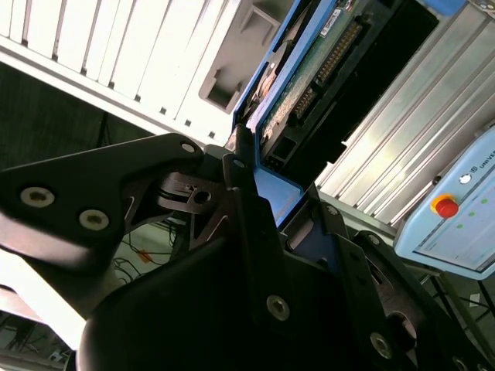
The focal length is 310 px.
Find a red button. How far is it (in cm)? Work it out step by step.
Location: (445, 208)
Endpoints: (439, 201), (454, 215)
Size in the image = √((454 − 439)² + (215 − 201)²) = 21 px
Physical size ≈ 2.9 cm
Distance = focal length × physical size ÷ size in the image = 310 × 2.9 ÷ 21 = 42.8 cm
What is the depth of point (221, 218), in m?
0.099
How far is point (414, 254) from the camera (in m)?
0.537
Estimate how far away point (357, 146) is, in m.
0.474
